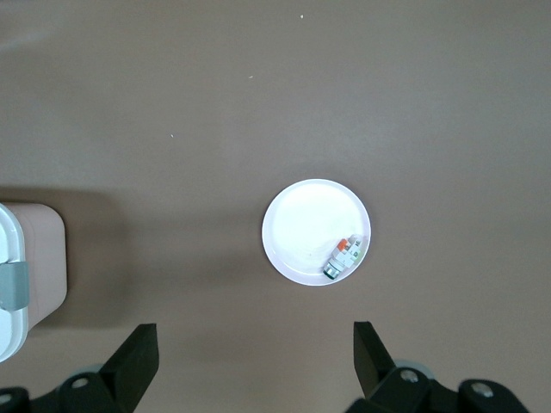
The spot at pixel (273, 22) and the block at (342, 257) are 40.6 cm apart.
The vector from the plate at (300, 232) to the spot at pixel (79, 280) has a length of 41.2 cm.
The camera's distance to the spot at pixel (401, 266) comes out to 58.7 cm.
